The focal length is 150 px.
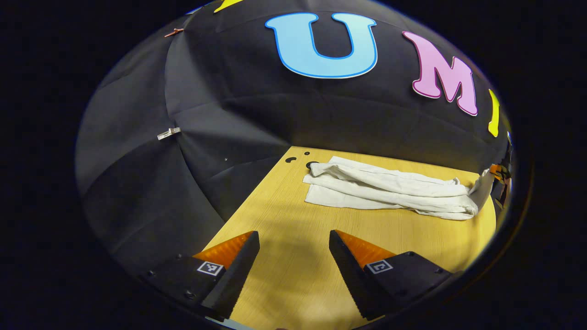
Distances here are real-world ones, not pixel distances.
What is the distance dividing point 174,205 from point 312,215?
570 mm

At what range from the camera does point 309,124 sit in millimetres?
521

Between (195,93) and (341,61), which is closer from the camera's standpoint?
(341,61)

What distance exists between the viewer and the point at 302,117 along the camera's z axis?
0.501 metres

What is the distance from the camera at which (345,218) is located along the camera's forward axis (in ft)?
1.059

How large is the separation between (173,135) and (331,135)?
650 mm

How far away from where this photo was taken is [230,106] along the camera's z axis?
20.25 inches

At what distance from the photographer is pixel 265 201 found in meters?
0.395

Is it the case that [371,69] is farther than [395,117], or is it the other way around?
[395,117]

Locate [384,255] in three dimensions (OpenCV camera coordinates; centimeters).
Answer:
(7.4, 8.0, 8.0)

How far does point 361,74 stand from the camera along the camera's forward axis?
293mm

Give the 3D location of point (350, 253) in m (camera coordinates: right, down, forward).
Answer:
(0.047, 0.080, 0.094)

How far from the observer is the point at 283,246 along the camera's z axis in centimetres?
26.8

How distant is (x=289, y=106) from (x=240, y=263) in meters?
0.508

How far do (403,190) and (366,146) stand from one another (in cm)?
25.3

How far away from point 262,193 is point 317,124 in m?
0.335

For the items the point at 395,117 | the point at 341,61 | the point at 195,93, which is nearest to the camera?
the point at 341,61

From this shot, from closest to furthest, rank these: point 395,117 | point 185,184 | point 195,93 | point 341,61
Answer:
point 341,61
point 395,117
point 195,93
point 185,184

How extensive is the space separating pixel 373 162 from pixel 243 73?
0.613 metres

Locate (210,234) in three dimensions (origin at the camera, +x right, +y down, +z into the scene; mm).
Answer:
(-431, 399, 602)

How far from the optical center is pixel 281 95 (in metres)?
0.438

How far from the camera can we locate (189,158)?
1.740 feet

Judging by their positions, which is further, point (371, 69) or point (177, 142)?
point (177, 142)
